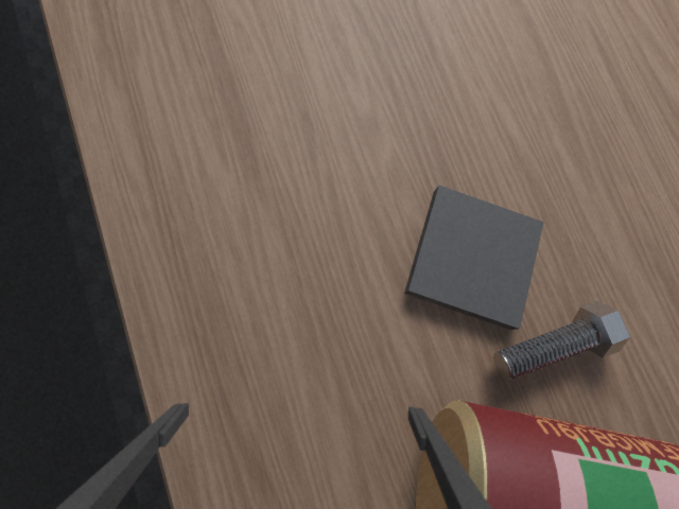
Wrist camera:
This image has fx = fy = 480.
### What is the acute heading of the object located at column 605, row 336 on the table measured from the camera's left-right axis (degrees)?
19

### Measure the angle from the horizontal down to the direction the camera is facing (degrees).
76

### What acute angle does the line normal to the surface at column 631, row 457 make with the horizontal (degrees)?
40

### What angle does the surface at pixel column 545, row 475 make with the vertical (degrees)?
64

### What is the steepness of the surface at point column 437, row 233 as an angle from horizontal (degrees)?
0

